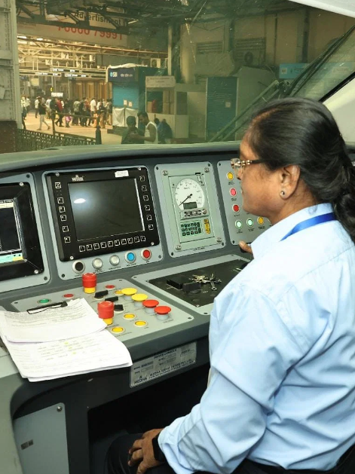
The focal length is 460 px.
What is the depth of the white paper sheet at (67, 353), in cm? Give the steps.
Opposite edges: (12, 360), (130, 353)
Physical size ≈ 29.1 cm
Apparent size = √((130 - 12)² + (360 - 353)²) = 118 px
Depth = focal length · physical size / apparent size = 460 · 29.1 / 118 = 113.4 cm
